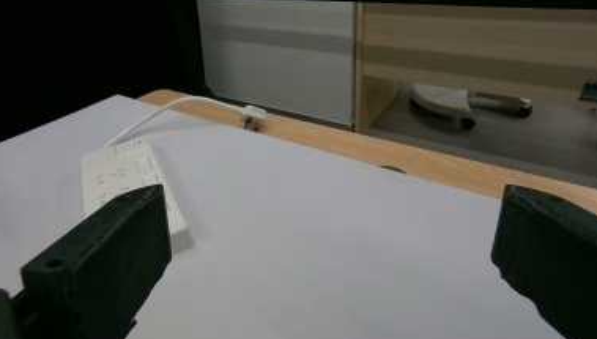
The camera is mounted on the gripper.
Q: Find the depth of the power strip located at (126, 177). [centimeters] A rough figure will do.
A: 39 cm
Q: Camera distance of the plug located at (251, 115)? [centimeters] A rough figure will do.
A: 54 cm
Q: What's the camera depth reading for the wooden shelf located at (509, 38)? [centimeters] A rough figure will do.
A: 118 cm
Q: Which of the white cabinet located at (276, 55) and pixel (287, 281) is the camera farther from?
A: The white cabinet located at (276, 55)
Q: Depth reading at pixel (481, 210)? [centimeters] A rough figure will do.
A: 34 cm
Q: From the camera, how far is pixel (169, 152)? [centimeters] A rough figure will do.
A: 48 cm
Q: Camera-to-pixel (211, 49) range? [centimeters] A rough figure will do.
A: 189 cm
Q: Which object, pixel (416, 123) or pixel (528, 264), has more distance to the camera?
A: Pixel (416, 123)
